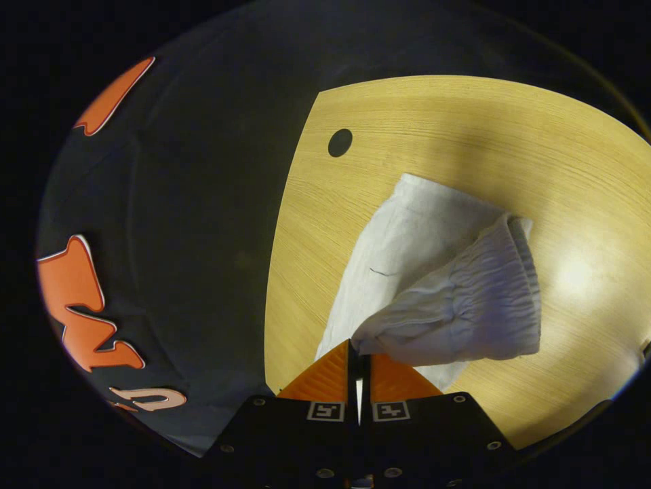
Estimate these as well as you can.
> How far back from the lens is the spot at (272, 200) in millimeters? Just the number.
448
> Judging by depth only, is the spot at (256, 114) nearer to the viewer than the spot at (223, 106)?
No
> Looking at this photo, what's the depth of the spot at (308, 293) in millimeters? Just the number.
389
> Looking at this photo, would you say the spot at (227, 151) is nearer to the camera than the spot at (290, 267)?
Yes
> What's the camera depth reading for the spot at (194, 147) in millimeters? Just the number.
282
